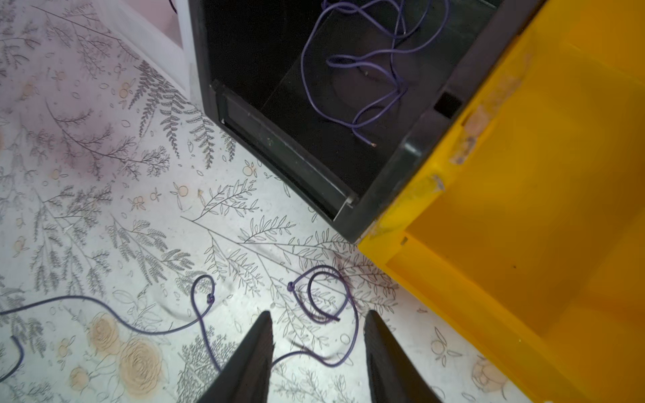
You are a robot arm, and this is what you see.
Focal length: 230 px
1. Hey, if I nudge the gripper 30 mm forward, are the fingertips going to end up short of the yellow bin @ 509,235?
yep
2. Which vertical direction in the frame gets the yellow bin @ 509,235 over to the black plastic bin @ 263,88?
up
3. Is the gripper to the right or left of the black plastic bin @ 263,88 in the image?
right
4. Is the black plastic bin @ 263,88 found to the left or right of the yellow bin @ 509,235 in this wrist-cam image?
left
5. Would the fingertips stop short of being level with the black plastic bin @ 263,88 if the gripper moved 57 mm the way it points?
yep
